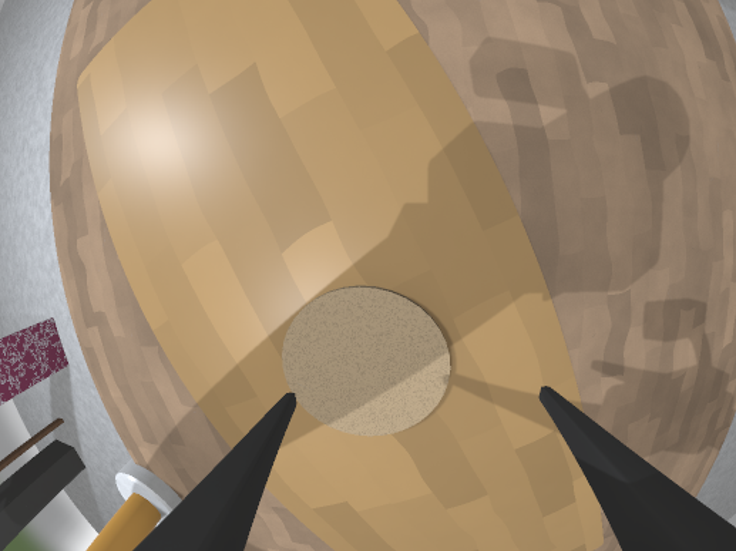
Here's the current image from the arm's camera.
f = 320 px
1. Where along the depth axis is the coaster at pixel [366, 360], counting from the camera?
about 17.1 centimetres
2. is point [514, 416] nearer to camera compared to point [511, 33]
no
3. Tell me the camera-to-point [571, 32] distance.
about 12.4 centimetres
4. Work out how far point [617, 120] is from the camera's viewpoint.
about 13.2 centimetres
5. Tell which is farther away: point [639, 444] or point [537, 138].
point [639, 444]
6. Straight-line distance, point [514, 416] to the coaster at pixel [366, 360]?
about 10.2 centimetres
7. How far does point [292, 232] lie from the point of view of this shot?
about 16.5 centimetres
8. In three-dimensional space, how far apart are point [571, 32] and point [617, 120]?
about 6.1 centimetres
